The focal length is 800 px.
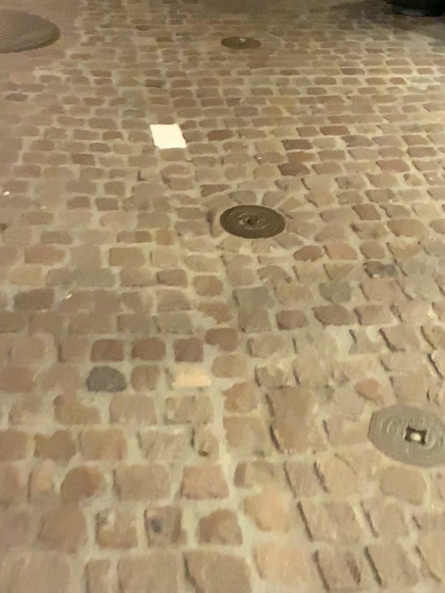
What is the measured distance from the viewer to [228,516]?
5.10 ft

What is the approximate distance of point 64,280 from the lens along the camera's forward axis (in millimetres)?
2152

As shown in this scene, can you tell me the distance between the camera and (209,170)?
110 inches

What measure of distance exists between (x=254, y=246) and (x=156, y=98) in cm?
119

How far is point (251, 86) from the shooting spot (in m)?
3.48

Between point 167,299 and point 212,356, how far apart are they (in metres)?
0.26

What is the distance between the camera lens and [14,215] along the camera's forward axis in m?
2.40

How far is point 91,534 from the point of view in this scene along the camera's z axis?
1.48 m

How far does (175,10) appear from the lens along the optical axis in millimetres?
4448

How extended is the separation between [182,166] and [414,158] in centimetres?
85

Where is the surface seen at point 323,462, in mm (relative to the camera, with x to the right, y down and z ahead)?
(210, 348, 1699)

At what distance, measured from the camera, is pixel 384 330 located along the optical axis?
2.09 metres

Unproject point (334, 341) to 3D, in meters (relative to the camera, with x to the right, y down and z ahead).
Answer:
(0.28, 0.11, 2.04)

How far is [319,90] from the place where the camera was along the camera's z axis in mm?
3484

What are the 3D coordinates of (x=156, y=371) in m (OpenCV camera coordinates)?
(-0.16, 0.18, 1.89)
